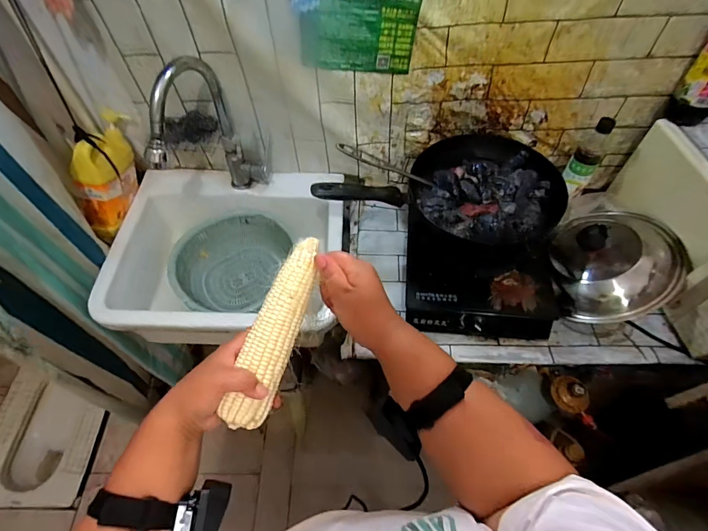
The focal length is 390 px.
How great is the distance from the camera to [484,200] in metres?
0.751

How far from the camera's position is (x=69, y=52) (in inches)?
28.67

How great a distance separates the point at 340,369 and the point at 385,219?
50.2 centimetres

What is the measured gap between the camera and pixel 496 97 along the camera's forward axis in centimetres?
78.2

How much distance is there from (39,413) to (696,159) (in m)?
2.021

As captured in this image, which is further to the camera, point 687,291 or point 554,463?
point 687,291

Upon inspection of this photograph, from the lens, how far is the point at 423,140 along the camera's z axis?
85.9cm

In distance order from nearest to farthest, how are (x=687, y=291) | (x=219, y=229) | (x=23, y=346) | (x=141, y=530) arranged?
(x=141, y=530), (x=23, y=346), (x=687, y=291), (x=219, y=229)

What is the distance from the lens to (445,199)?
762mm

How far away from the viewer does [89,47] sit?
2.358 ft

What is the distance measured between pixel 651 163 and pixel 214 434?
143.8 cm

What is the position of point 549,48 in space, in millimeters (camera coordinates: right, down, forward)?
(357, -397, 711)

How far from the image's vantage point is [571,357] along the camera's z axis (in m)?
0.733

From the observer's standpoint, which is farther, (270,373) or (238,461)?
(238,461)

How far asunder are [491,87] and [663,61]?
0.312 meters

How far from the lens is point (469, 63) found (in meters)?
0.729

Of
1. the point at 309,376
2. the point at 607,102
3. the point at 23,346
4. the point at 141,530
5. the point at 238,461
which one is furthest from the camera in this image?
the point at 309,376

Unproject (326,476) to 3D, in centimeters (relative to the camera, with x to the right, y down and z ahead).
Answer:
(-9.2, 71.1, 130.2)

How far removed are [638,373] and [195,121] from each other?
1.091 meters

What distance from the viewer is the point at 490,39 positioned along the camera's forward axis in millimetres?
698

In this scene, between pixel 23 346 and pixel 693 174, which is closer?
pixel 23 346

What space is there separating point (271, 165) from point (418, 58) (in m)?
0.406

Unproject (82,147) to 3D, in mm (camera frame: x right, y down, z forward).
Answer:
(-512, -223, 729)
